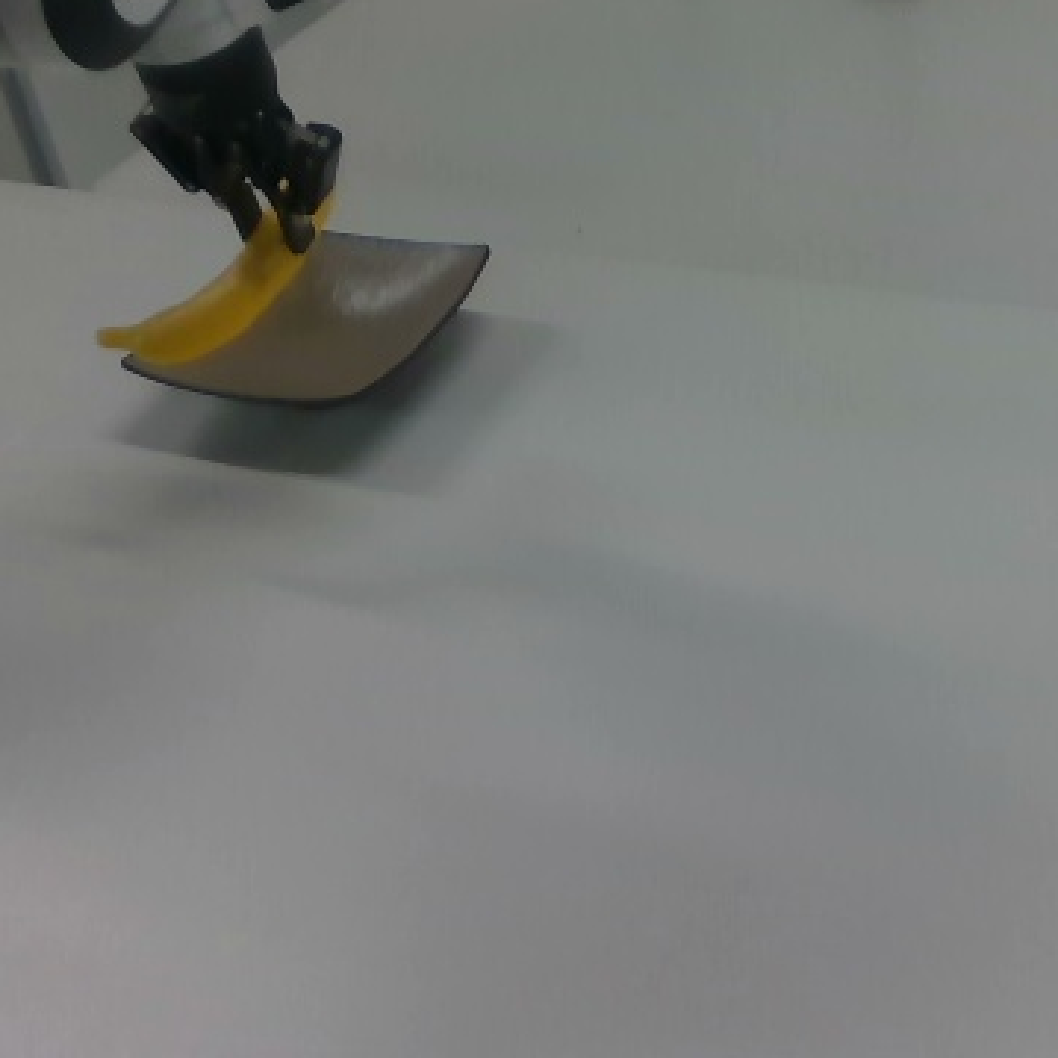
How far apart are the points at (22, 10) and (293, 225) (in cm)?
29.6
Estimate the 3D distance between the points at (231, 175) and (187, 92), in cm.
12.1
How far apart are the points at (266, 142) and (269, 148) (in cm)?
0.5
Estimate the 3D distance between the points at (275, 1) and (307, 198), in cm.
13.8
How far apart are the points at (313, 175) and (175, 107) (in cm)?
9.1
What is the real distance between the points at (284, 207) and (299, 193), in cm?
2.2
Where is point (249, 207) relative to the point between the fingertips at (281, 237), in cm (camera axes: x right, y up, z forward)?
-1.9, 1.8, -0.7
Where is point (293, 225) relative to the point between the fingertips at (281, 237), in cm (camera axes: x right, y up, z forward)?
1.4, 0.5, -3.2
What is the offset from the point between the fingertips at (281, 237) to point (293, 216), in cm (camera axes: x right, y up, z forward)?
1.5, 1.1, -3.5
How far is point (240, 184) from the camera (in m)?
1.14
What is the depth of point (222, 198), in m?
1.13
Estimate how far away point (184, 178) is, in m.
1.12
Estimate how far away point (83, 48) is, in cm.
87.2
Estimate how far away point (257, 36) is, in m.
1.03
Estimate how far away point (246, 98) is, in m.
1.03
